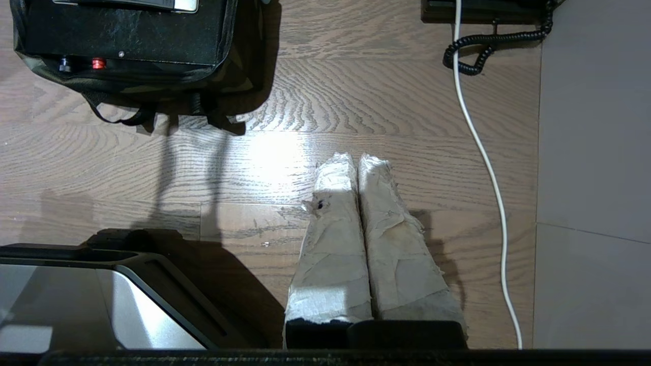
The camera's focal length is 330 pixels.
The spot at pixel column 189, row 316 vs the spot at pixel column 239, row 59: is the first one nearer the camera? Answer yes or no.
=> Yes
Tell me the distance from the camera to the spot at pixel column 142, row 25. Answer in a sentence.
=> The camera is 0.433 meters from the spot at pixel column 142, row 25.
Tell me: the spot at pixel column 166, row 325 or the spot at pixel column 483, row 273, which is nearer the camera? Answer in a sentence.
=> The spot at pixel column 166, row 325 is nearer the lens.
Tell me how far it is between the spot at pixel column 90, row 136 and the spot at pixel column 142, row 25. Tell me briefly.
=> 0.267 meters
